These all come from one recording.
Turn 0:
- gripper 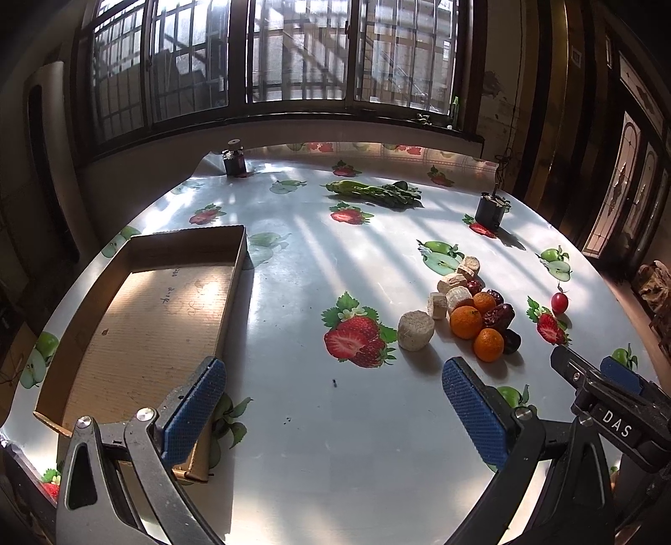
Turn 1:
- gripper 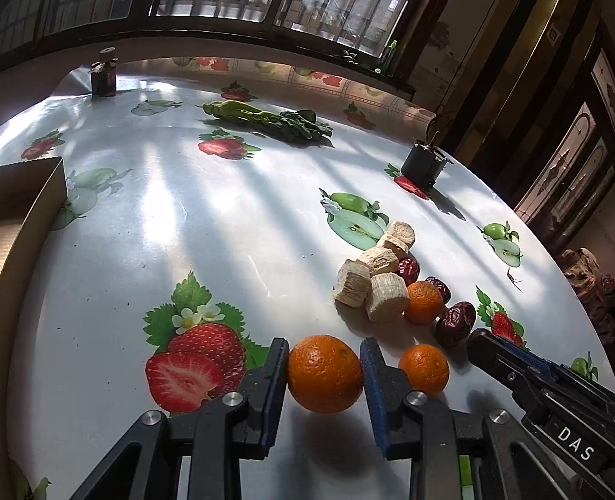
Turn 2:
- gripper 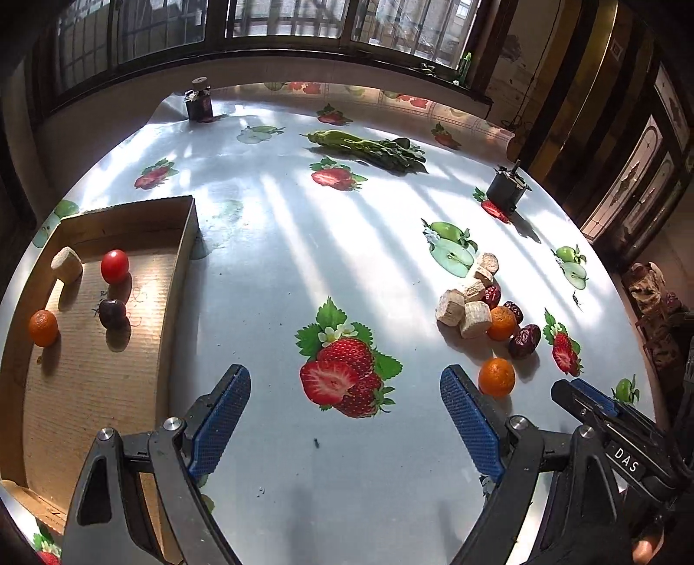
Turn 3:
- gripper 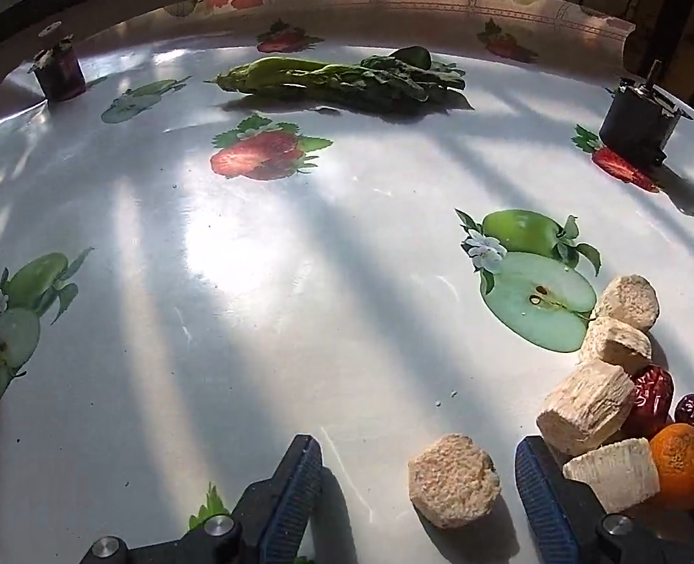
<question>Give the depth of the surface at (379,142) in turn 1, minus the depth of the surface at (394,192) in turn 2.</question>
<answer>6 inches</answer>
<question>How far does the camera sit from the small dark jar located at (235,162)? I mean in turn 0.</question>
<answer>~23 inches</answer>
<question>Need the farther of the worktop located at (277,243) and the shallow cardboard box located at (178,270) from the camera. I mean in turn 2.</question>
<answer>the worktop</answer>
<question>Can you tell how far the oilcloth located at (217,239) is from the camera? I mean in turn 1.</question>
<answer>~7 inches</answer>
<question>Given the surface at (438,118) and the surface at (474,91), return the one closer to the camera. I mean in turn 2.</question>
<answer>the surface at (438,118)</answer>
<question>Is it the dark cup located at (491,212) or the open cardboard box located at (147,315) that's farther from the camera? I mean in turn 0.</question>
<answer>the dark cup</answer>
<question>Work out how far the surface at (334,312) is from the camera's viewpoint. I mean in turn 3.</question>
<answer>~6 inches</answer>
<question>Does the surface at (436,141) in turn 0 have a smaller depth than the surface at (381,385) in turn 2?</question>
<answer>no</answer>
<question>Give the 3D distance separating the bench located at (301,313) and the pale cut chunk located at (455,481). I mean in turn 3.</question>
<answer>~3 inches</answer>
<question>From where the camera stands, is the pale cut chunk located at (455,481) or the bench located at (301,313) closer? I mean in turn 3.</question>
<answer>the pale cut chunk</answer>
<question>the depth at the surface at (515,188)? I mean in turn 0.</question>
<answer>~46 inches</answer>
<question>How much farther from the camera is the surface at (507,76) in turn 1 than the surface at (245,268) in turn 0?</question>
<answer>22 inches</answer>
